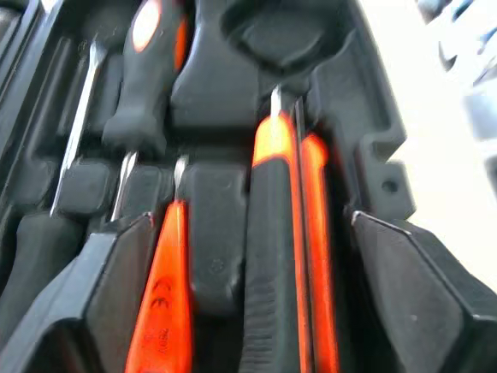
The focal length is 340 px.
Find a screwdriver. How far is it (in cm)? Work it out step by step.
Pixel: (49, 239)
Edges: (19, 224), (78, 245)
Span in pixels = sqrt((78 - 19)^2 + (245 - 224)^2) = 63 px
Physical span ≈ 2.0 cm
Depth = focal length * physical span / span in pixels = 340 * 2.0 / 63 = 10.8 cm
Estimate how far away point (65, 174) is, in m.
0.121
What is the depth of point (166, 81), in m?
0.139
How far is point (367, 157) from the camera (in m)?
0.111
